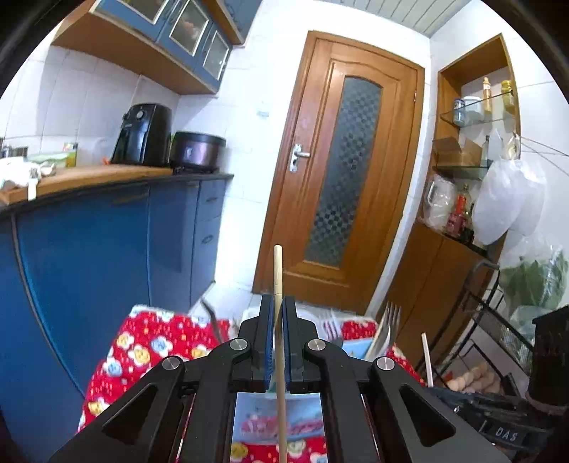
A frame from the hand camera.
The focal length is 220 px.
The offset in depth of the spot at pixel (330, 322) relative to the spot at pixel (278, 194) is -110 centimetres.
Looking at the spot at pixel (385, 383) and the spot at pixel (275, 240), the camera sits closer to the spot at pixel (385, 383).
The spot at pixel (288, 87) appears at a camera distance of 113 centimetres.
